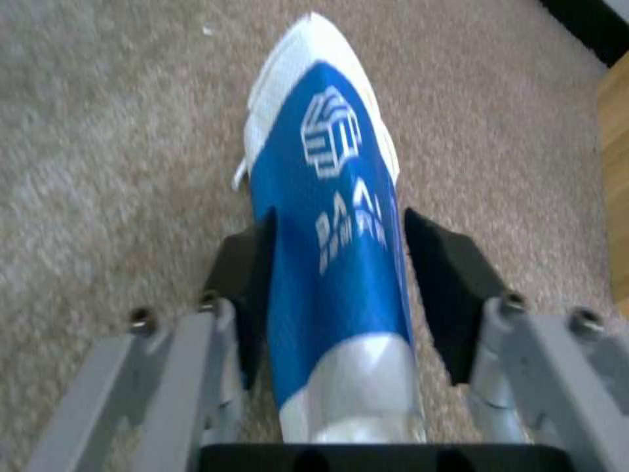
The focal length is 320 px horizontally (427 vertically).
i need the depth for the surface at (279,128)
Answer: It's 14.1 cm away.
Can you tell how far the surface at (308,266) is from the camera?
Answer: Maybe 12.3 cm.
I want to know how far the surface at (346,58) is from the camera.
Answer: 13.9 cm or so.
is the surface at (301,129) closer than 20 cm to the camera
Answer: yes
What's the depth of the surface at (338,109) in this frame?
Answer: About 12.4 cm.
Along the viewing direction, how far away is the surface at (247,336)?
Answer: Roughly 8.5 cm.
